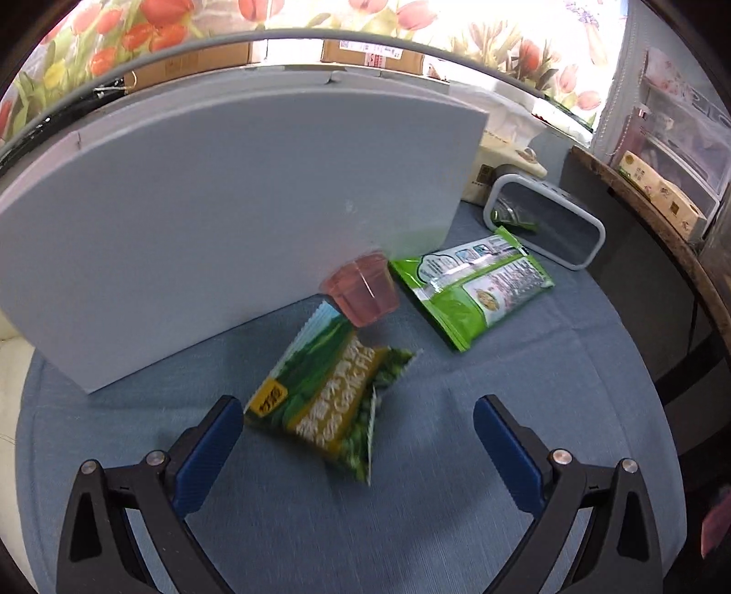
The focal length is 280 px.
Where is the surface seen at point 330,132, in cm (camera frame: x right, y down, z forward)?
(-1.3, -7.5, 9.7)

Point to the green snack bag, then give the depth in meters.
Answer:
(329, 402), 0.110 meters

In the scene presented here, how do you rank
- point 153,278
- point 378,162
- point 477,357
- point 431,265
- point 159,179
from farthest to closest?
point 431,265, point 477,357, point 378,162, point 153,278, point 159,179

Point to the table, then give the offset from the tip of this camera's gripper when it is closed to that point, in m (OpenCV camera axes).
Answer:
[457,525], offset (0.045, 0.065, -0.030)

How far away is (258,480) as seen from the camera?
0.104 metres

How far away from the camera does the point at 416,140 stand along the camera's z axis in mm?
123

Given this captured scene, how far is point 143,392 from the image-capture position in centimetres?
11.5

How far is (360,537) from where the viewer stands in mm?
95

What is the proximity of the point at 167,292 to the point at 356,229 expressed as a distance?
4.04 inches

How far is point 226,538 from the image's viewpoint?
8.3 cm

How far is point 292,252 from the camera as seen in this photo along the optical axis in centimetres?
13.6

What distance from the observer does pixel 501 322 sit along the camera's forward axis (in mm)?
183

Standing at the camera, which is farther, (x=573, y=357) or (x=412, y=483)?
(x=573, y=357)

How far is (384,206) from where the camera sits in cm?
14.8

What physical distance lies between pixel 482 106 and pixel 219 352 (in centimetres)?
32.9

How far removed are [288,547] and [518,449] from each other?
0.328ft

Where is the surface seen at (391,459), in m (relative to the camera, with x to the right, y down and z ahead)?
(0.014, 0.067, 0.120)

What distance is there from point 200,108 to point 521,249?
268mm

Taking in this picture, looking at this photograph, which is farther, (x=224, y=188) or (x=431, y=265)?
(x=431, y=265)
